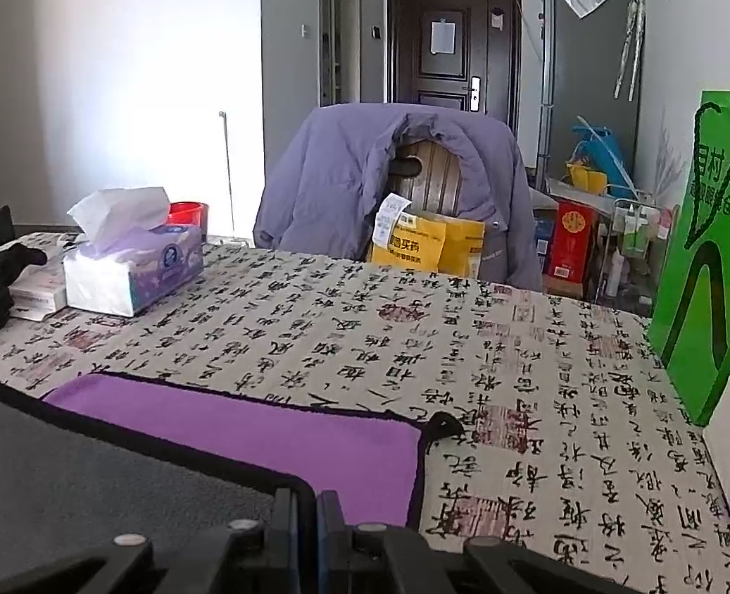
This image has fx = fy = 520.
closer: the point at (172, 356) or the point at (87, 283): The point at (172, 356)
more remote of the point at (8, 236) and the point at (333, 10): The point at (333, 10)
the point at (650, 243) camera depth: 1.79 meters
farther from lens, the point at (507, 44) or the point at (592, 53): The point at (507, 44)
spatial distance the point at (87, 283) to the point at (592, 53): 2.92 meters
